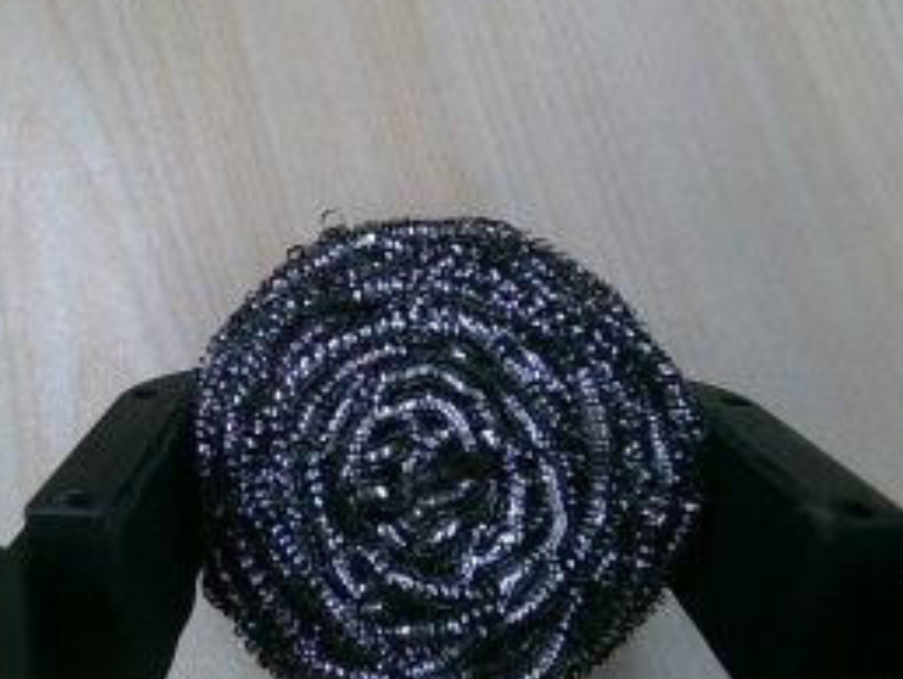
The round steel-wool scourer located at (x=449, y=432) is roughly 4.8 centimetres across.
